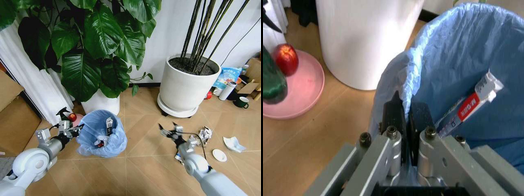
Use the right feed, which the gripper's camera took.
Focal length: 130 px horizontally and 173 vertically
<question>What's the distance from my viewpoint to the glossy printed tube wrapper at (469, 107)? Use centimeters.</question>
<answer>It's roughly 22.3 centimeters from the lens.</answer>
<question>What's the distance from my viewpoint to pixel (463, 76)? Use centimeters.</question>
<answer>It's roughly 20.8 centimeters from the lens.</answer>
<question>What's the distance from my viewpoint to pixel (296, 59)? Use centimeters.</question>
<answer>It's roughly 44.3 centimeters from the lens.</answer>
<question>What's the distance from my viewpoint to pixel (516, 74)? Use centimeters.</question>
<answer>It's roughly 18.2 centimeters from the lens.</answer>
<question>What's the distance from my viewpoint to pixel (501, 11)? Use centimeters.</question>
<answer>It's roughly 15.2 centimeters from the lens.</answer>
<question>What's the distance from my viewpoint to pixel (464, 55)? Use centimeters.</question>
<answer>It's roughly 18.8 centimeters from the lens.</answer>
